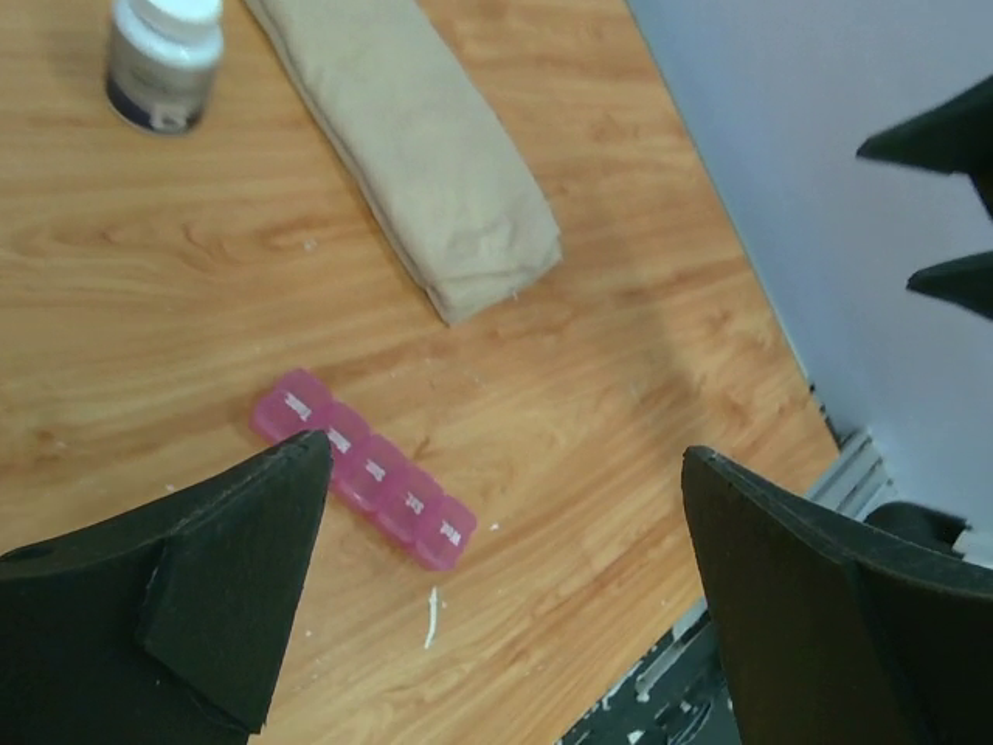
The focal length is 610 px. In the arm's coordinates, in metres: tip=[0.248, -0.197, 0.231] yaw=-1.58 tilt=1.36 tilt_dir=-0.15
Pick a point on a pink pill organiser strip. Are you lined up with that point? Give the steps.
Pink pill organiser strip: pixel (374, 477)
Spot straight below the gripper: (269, 559)
Offset right in the picture ≈ 0.044 m
Offset up in the picture ≈ 0.047 m
Picture right, in the arm's axes = (cos(yaw), sin(yaw)) = (cos(-1.58), sin(-1.58)) = (-0.009, -1.000)
Picture up, in the arm's axes = (-sin(yaw), cos(yaw)) = (1.000, -0.009)
Move = offset right × picture right + offset up × picture up = 0.044 × (-0.009, -1.000) + 0.047 × (1.000, -0.009) = (0.047, -0.044) m
Goal = tip + move = (0.248, -0.197) + (0.047, -0.044) = (0.295, -0.241) m
Distance to move = √(0.047² + (-0.044)²) = 0.064 m
Lined up (within 0.02 m)? 0.064 ≥ 0.02, so no
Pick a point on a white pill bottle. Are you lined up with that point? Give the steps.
White pill bottle: pixel (166, 42)
Spot straight below the gripper: (269, 559)
Offset right in the picture ≈ -0.113 m
Offset up in the picture ≈ 0.224 m
Picture right, in the arm's axes = (cos(yaw), sin(yaw)) = (cos(-1.58), sin(-1.58)) = (-0.009, -1.000)
Picture up, in the arm's axes = (-sin(yaw), cos(yaw)) = (1.000, -0.009)
Move = offset right × picture right + offset up × picture up = -0.113 × (-0.009, -1.000) + 0.224 × (1.000, -0.009) = (0.225, 0.111) m
Goal = tip + move = (0.248, -0.197) + (0.225, 0.111) = (0.473, -0.086) m
Distance to move = √(0.225² + 0.111²) = 0.251 m
Lined up (within 0.02 m)? 0.251 ≥ 0.02, so no
